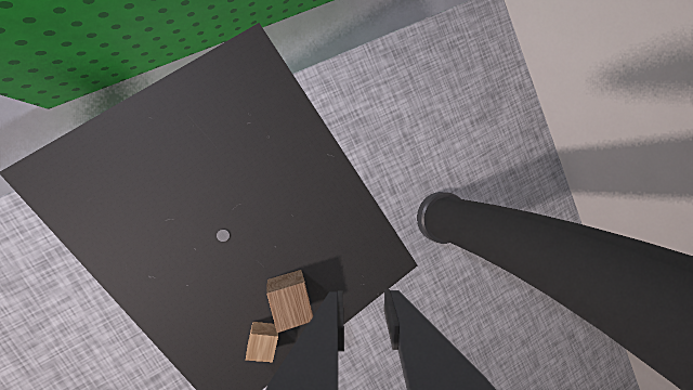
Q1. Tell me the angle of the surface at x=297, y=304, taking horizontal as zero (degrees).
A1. around 0°

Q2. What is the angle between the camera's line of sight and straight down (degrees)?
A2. around 14°

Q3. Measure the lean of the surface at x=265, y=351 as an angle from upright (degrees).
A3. around 90°

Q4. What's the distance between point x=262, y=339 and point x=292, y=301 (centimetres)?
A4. around 8 cm

